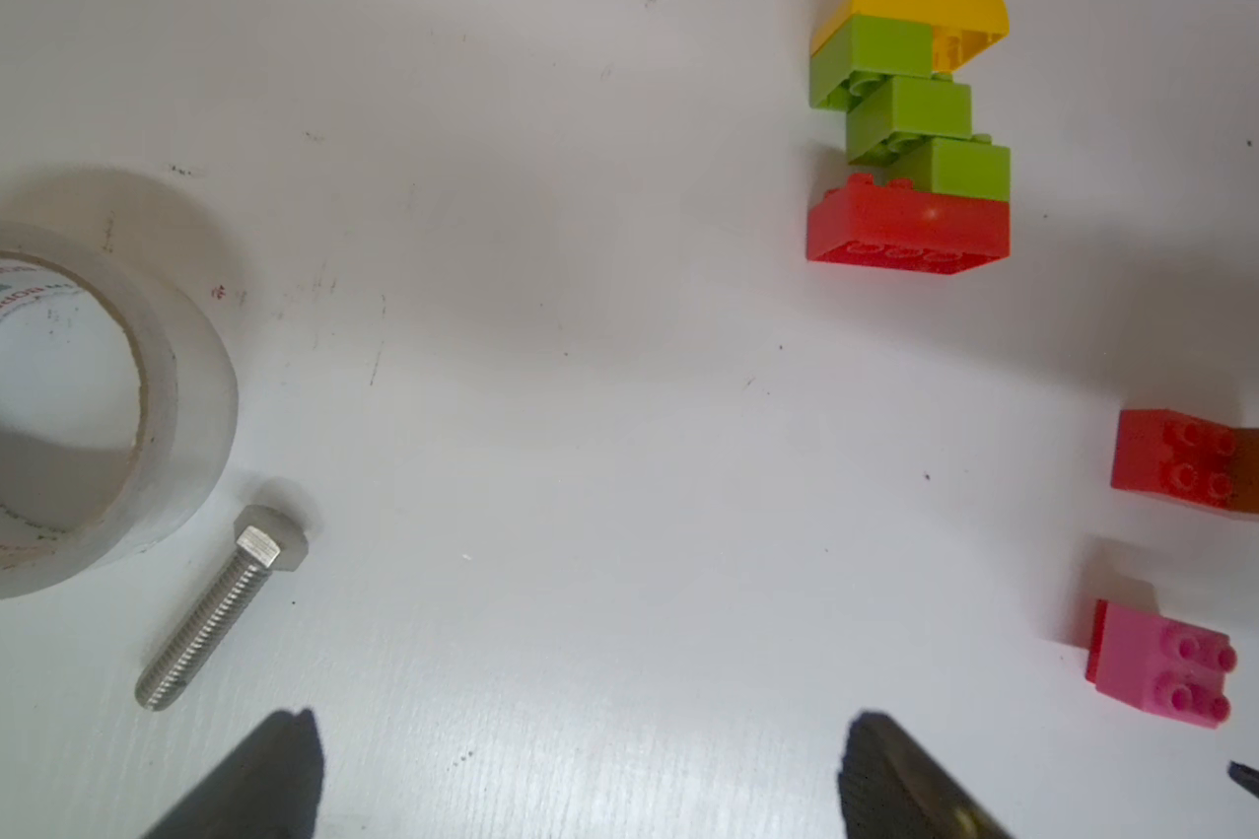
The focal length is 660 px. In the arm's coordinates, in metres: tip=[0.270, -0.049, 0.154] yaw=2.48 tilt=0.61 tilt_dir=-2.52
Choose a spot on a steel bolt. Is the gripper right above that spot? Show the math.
Steel bolt: at (222, 607)
Going straight down, the gripper lands at: (503, 569)
Offset right in the image ≈ -0.090 m
Offset up in the image ≈ -0.007 m
Image right, in the arm's axes = (cos(yaw), sin(yaw)) = (cos(2.48), sin(2.48)) = (-0.789, 0.614)
Image up, in the arm's axes = (-sin(yaw), cos(yaw)) = (-0.614, -0.789)
Move = offset right × image right + offset up × image up = -0.090 × (-0.789, 0.614) + (-0.007) × (-0.614, -0.789) = (0.075, -0.050) m
Goal = tip + move = (0.270, -0.049) + (0.075, -0.050) = (0.345, -0.099) m
Distance to move = √(0.075² + (-0.050)²) = 0.090 m
Lined up (within 0.02 m)? 0.090 ≥ 0.02, so no
